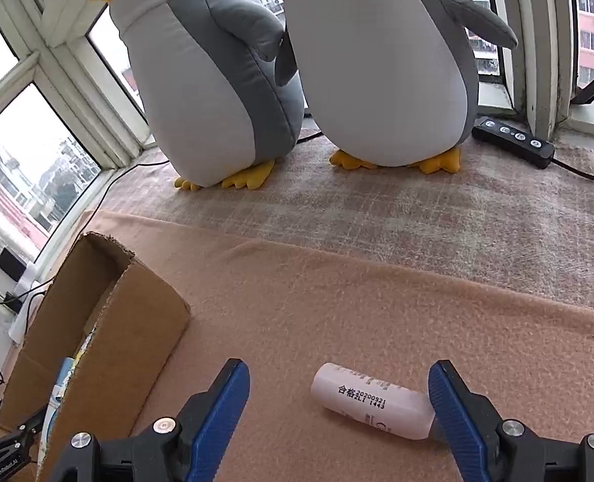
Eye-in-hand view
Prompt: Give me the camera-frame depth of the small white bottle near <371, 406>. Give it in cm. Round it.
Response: The distance from the camera to the small white bottle near <371, 406> is 11 cm.

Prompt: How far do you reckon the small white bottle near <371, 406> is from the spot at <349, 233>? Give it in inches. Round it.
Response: The distance separating the small white bottle near <371, 406> and the spot at <349, 233> is roughly 5 in.

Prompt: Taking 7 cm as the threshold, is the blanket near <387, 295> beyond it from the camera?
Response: yes

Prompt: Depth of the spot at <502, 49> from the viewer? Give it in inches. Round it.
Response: From the lens, the spot at <502, 49> is about 7 in away.

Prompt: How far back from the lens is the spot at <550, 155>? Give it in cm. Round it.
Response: The depth of the spot at <550, 155> is 16 cm.

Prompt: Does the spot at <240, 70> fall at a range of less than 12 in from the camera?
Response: yes

